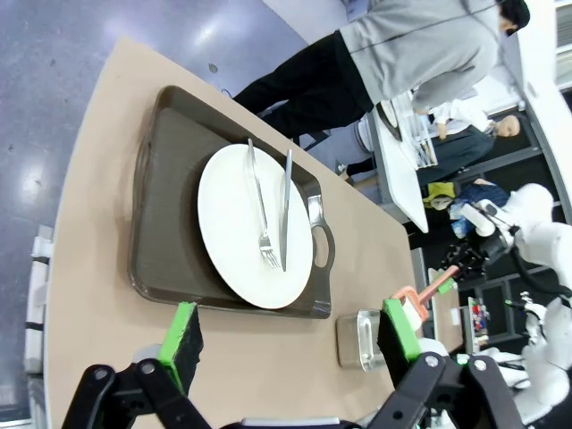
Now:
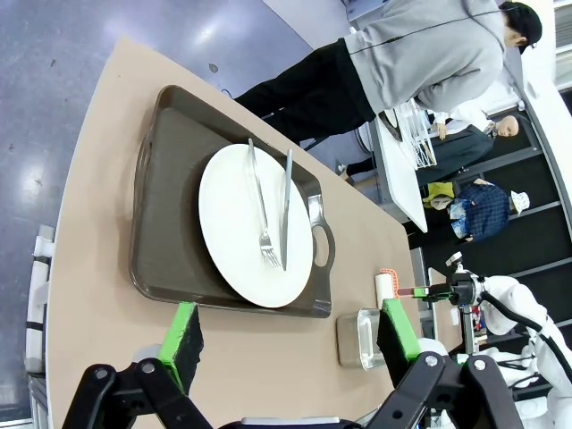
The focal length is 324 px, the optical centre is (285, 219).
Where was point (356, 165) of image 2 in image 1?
[356, 165]
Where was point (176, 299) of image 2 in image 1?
[175, 300]
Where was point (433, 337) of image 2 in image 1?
[434, 337]
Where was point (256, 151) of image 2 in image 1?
[255, 151]
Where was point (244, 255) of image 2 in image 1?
[243, 255]
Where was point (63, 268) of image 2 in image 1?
[63, 269]
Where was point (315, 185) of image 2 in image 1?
[315, 185]
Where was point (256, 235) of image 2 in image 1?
[256, 236]
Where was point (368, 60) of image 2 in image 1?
[369, 56]
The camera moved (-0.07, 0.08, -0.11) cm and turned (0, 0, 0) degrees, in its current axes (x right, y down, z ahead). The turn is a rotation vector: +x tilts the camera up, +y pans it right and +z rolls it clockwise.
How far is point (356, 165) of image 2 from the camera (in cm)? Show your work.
Match in image 1: (356, 165)
Lens distortion: small
Corrected for the turn = (356, 165) rotated by (0, 0, 0) degrees = (356, 165)
Parallax in x = 356 - 356 = 0 px, too small to triangulate
Depth by eye ~ 298.8 cm
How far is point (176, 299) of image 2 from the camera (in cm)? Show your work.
Match in image 1: (175, 300)
Lens distortion: too large to triangulate
Depth by eye ~ 34.1 cm
